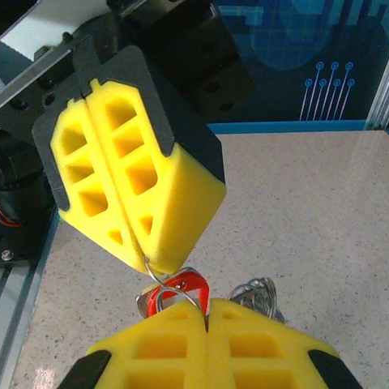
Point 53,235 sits 45 centimeters from the camera.
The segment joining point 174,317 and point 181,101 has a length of 7 centimeters.
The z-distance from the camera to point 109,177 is 10 centimeters.
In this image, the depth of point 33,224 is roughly 45 centimeters.
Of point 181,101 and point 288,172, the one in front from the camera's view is point 181,101.
